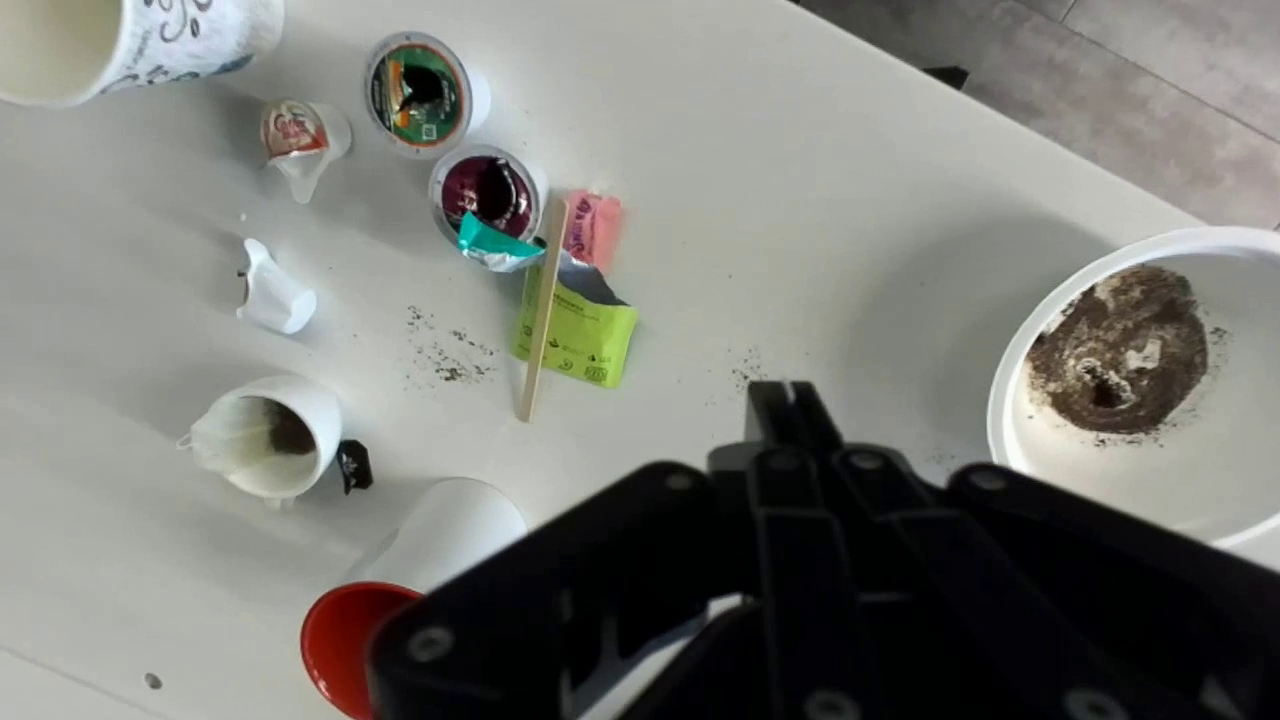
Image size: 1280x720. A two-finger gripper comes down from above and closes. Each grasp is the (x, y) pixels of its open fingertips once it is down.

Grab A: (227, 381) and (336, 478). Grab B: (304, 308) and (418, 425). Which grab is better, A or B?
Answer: A

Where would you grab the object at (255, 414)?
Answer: [[226, 370], [337, 486]]

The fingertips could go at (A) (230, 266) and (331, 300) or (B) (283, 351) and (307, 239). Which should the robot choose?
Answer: A

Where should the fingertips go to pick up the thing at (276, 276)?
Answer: [[218, 270], [343, 298]]

